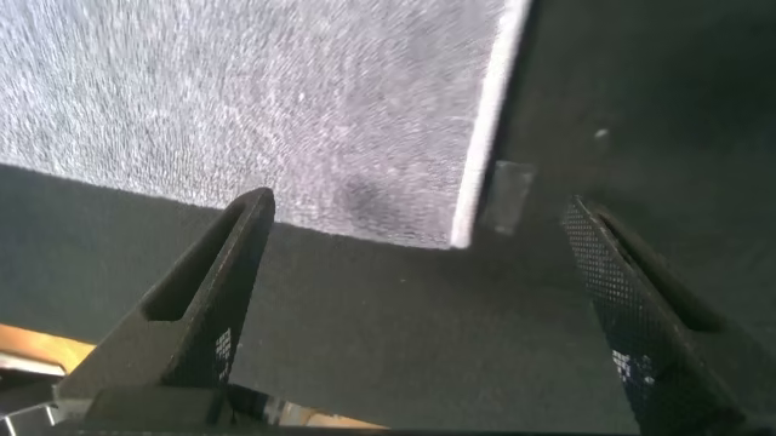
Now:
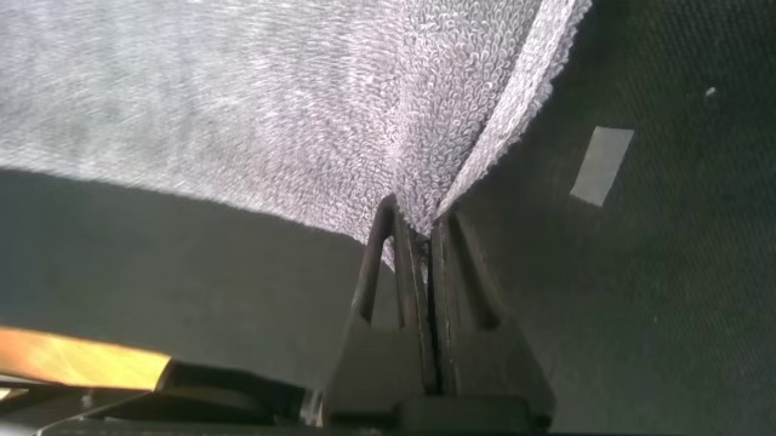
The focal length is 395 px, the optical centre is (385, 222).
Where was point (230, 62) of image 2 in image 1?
[157, 85]
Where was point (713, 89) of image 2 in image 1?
[603, 130]
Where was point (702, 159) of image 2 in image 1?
[600, 195]
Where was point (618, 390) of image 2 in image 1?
[542, 408]
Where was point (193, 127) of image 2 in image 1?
[127, 143]
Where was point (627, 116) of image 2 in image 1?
[527, 152]
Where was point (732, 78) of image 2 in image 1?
[621, 121]
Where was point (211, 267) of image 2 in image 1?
[157, 271]
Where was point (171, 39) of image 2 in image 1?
[101, 61]
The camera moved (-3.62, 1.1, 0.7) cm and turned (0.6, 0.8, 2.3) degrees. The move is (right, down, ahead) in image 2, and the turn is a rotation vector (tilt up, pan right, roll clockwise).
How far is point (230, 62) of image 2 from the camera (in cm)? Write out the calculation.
Same point in image 1: (157, 85)
Lens distortion: small
With the camera's turn undone = (157, 85) rotated by (-0.6, -0.8, -2.3) degrees = (145, 98)
Shift in x = 145 - 230 = -85 px
Pixels from centre = 145 - 385 = -240 px
Depth = (focal length * move right - pixels from centre * move ahead) / shift = (395 * (-3.62) - (-240) * 0.7) / (-85) = (-1429.9 - (-168)) / (-85) = -1261.9 / (-85) = 14.8 cm
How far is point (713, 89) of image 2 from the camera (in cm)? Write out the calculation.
Same point in image 1: (603, 130)
Lens distortion: small
With the camera's turn undone = (603, 130) rotated by (-0.6, -0.8, -2.3) degrees = (592, 127)
Shift in x = 592 - 713 = -121 px
Pixels from centre = 592 - 385 = 207 px
Depth = (focal length * move right - pixels from centre * move ahead) / shift = (395 * (-3.62) - 207 * 0.7) / (-121) = (-1429.9 - 144.9) / (-121) = -1574.8 / (-121) = 13.0 cm
